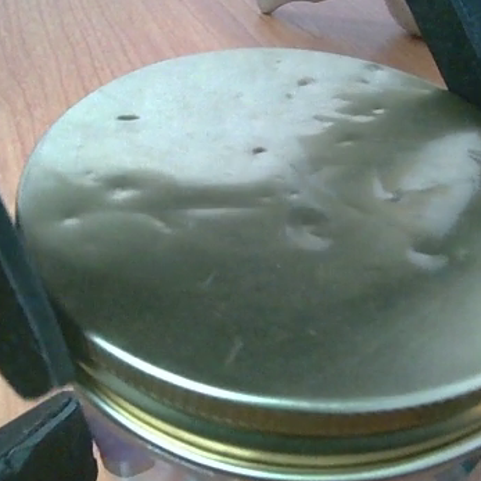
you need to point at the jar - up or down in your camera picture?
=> up
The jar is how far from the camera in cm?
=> roughly 6.5 cm
